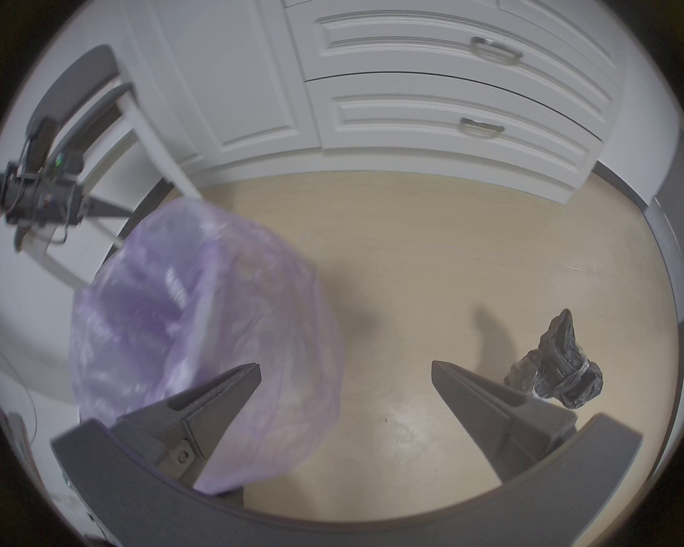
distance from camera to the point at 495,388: 5.1 centimetres.
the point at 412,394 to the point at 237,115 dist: 73.9 centimetres.
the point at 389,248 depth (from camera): 35.7 centimetres.
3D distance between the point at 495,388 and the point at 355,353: 24.1 centimetres.
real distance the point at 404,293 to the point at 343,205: 26.3 centimetres.
